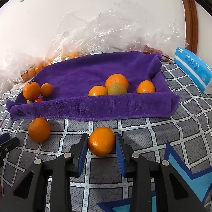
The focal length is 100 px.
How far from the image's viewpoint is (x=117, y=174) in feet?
0.309

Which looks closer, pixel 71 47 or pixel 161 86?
pixel 161 86

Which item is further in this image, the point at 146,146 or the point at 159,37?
the point at 159,37

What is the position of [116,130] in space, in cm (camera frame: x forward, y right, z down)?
(13.8, 1.5, 3.4)

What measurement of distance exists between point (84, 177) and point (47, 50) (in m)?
0.534

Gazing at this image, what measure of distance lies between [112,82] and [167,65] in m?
0.210

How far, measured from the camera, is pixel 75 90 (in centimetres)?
21.3

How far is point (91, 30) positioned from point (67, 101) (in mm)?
310

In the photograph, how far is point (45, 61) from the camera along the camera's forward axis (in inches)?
14.99

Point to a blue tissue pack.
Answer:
[196,68]

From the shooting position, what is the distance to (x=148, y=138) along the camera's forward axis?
11.8cm

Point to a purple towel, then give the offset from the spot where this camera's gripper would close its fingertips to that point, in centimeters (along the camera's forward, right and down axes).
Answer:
[83,71], offset (14.4, -5.9, -14.1)

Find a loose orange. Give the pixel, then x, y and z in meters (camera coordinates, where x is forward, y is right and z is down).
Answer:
(39, 129), at (0.120, -0.097, 0.033)

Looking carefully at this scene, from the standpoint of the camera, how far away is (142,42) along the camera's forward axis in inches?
10.04

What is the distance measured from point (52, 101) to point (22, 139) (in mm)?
102

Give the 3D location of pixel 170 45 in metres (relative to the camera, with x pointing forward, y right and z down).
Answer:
(0.292, 0.262, -0.251)

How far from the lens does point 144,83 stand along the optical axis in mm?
157

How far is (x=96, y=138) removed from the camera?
0.337 ft

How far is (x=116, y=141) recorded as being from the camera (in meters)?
0.107

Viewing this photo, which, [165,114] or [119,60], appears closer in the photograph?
[165,114]
